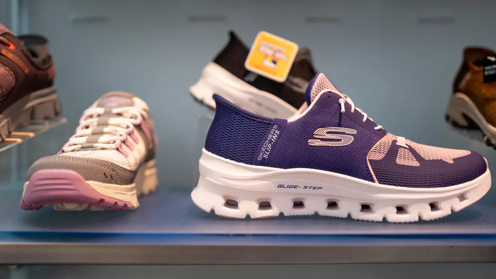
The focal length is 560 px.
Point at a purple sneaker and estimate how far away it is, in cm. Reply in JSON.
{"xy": [330, 165], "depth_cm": 51.7}
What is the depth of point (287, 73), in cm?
69.6
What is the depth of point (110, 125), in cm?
56.6
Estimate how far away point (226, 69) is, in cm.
69.6
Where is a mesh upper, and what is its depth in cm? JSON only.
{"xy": [340, 159], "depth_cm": 51.7}
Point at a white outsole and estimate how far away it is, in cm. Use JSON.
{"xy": [322, 199], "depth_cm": 52.6}
